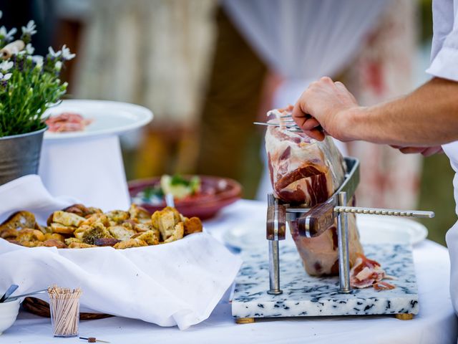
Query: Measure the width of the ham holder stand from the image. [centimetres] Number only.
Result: 27
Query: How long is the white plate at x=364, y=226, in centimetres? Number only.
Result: 40
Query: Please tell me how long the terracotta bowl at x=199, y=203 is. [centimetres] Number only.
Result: 23
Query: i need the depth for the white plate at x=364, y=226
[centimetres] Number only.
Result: 213
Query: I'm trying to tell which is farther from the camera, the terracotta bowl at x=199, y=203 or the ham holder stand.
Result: terracotta bowl
